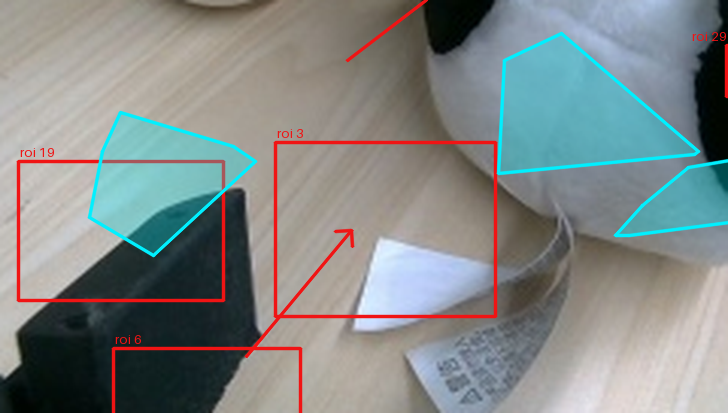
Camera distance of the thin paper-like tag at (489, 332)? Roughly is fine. 8 inches.
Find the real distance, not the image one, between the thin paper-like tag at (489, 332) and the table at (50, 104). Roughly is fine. 6 inches.
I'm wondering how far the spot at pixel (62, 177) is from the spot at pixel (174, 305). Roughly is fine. 6 inches.
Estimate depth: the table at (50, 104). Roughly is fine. 9 inches.
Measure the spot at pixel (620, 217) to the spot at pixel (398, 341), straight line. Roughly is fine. 3 inches.
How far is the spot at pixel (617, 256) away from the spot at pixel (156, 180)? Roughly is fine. 6 inches.
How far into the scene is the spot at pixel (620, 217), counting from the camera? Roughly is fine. 7 inches.
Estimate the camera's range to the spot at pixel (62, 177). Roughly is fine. 8 inches.
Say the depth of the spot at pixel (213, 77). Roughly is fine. 9 inches.
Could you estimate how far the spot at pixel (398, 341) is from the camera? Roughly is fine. 8 inches.
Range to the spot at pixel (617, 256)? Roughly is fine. 8 inches.
